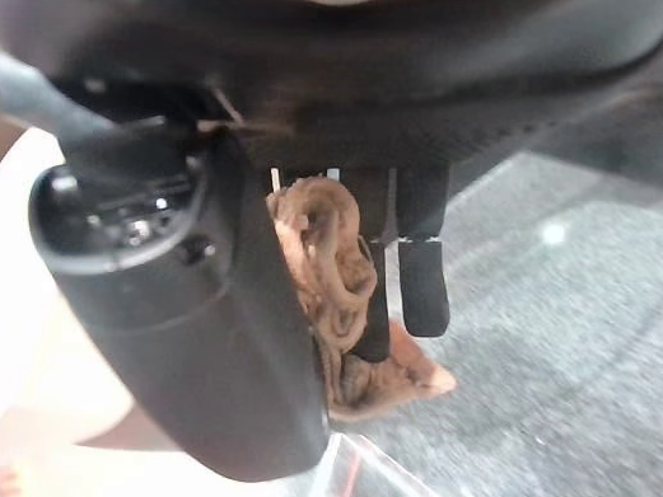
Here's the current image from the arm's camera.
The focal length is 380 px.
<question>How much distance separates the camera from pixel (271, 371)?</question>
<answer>roughly 8.0 cm</answer>
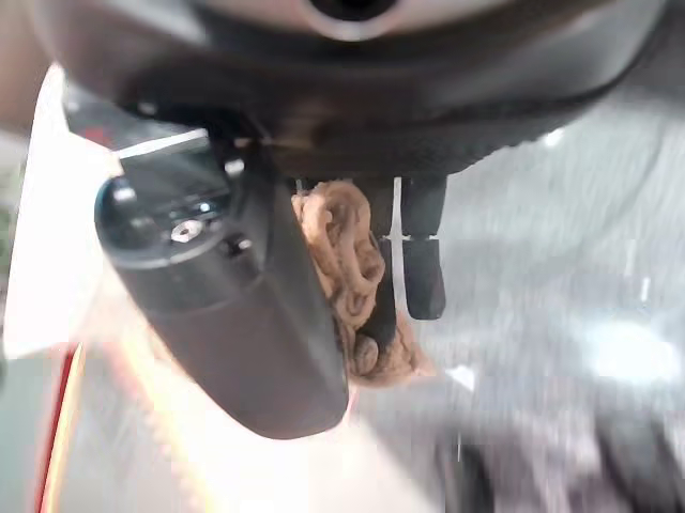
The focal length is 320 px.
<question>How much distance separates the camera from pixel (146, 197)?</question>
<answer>roughly 6.2 cm</answer>
